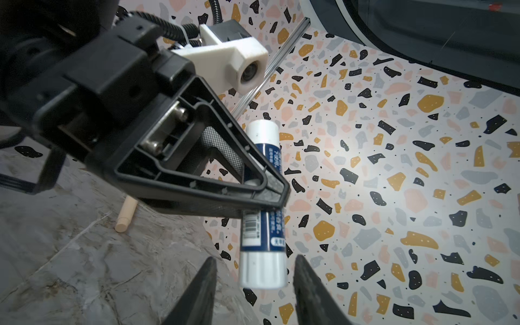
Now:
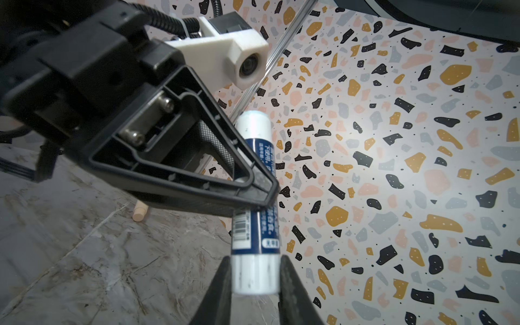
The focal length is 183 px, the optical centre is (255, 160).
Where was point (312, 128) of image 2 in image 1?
[302, 144]
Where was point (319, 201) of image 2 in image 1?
[307, 215]
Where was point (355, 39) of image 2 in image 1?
[343, 63]
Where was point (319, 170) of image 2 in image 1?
[307, 184]
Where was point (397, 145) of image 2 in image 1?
[380, 164]
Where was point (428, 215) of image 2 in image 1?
[408, 232]
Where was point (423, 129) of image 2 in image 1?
[403, 151]
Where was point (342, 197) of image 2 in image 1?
[329, 212]
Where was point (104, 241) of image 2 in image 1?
[82, 253]
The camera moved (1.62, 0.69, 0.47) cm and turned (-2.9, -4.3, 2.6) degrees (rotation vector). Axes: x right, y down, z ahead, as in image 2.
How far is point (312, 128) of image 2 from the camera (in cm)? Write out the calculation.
Same point in image 1: (302, 144)
Lens distortion: small
Corrected for the turn = (302, 144) rotated by (2.9, 4.3, -2.6) degrees = (316, 132)
Parallax in x = 316 - 312 = 4 px, too small to triangulate
Depth: about 68.9 cm
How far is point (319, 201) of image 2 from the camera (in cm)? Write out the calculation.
Same point in image 1: (307, 215)
Lens distortion: small
Corrected for the turn = (307, 215) rotated by (2.9, 4.3, -2.6) degrees = (324, 204)
Parallax in x = 324 - 319 = 5 px, too small to triangulate
Depth: about 61.1 cm
